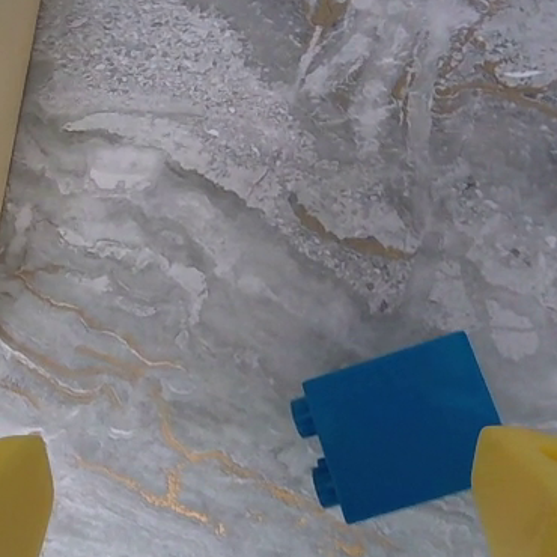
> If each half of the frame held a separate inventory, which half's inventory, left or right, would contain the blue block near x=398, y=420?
Right.
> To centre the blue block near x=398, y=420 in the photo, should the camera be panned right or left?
Right.
